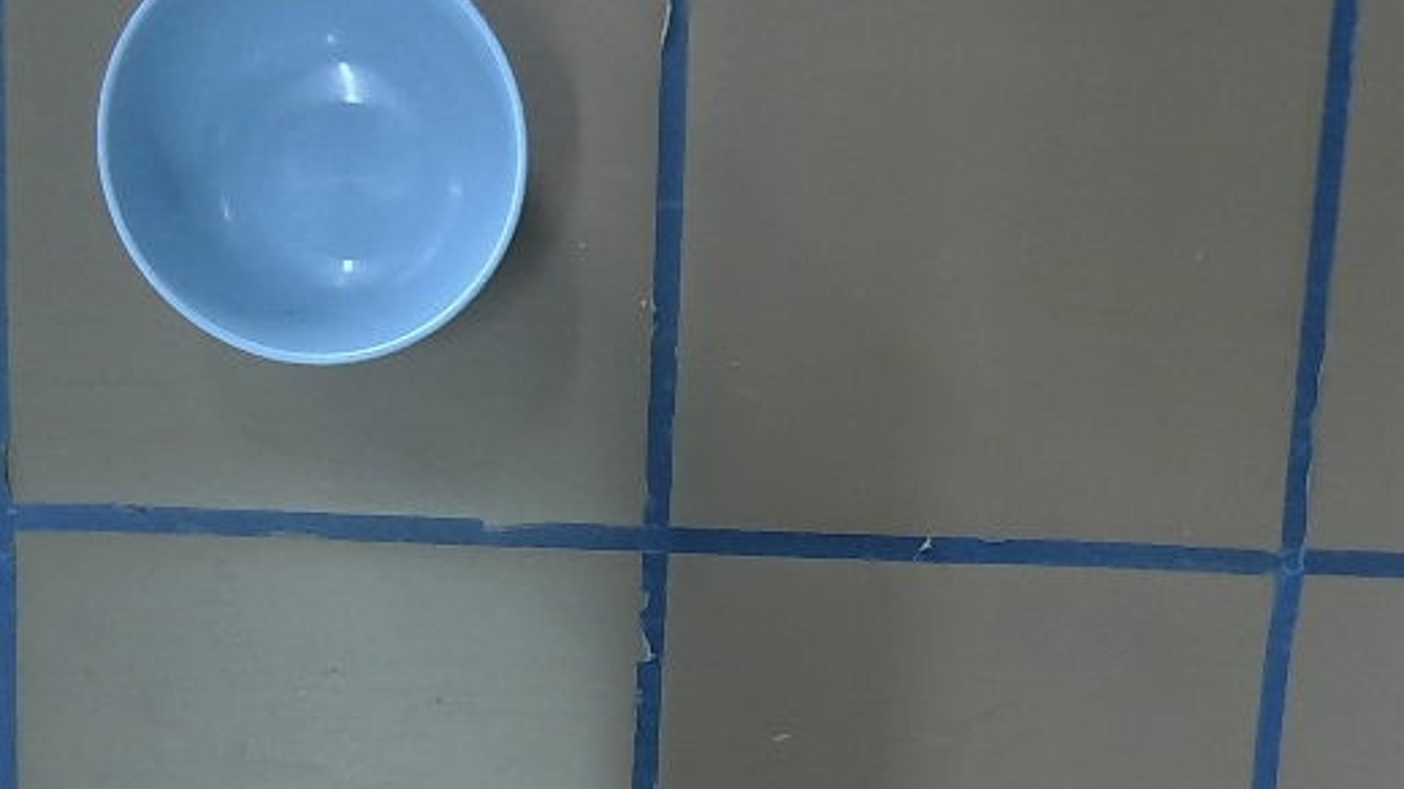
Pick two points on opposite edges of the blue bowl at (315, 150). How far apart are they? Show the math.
Real span ≈ 13.4 cm
Edge pixels: (98, 143), (524, 143)
Span in pixels = 524 - 98 = 426 px
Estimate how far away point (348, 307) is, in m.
0.440
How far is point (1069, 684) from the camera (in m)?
0.481
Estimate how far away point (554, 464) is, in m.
0.466
